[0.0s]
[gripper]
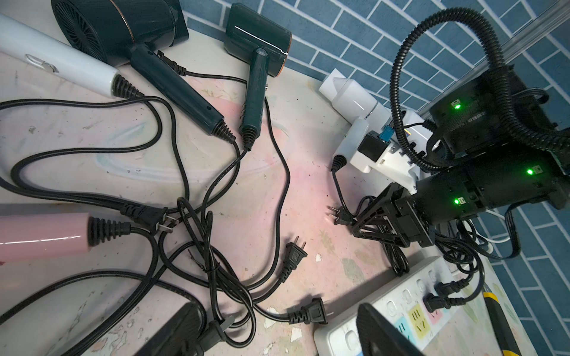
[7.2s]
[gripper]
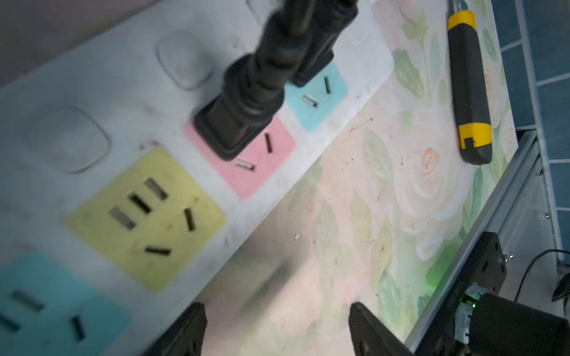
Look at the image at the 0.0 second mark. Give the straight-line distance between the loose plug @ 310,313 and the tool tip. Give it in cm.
16.6
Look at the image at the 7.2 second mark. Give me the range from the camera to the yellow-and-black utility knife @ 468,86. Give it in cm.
19.2
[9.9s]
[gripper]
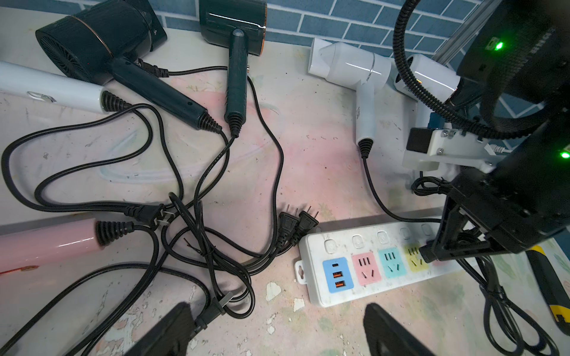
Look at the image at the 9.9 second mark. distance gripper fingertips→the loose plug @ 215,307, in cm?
13.5
